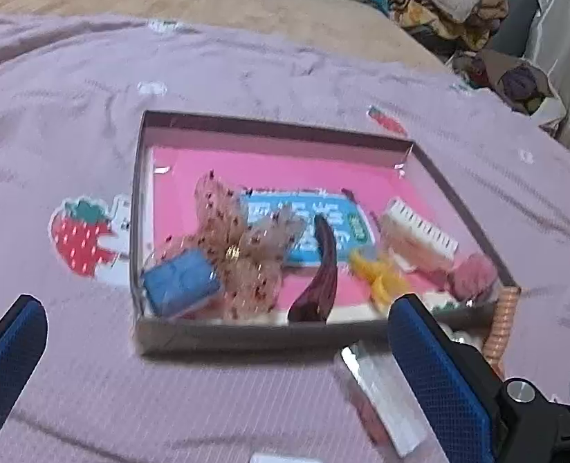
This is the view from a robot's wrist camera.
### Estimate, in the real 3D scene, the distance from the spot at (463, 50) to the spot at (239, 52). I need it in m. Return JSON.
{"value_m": 1.571}

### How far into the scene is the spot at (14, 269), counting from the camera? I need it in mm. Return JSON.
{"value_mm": 243}

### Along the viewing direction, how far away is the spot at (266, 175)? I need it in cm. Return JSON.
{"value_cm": 40.2}

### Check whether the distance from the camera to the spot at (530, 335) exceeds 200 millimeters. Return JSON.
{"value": true}

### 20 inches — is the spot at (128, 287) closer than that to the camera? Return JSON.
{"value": true}

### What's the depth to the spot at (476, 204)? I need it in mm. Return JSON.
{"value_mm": 472}

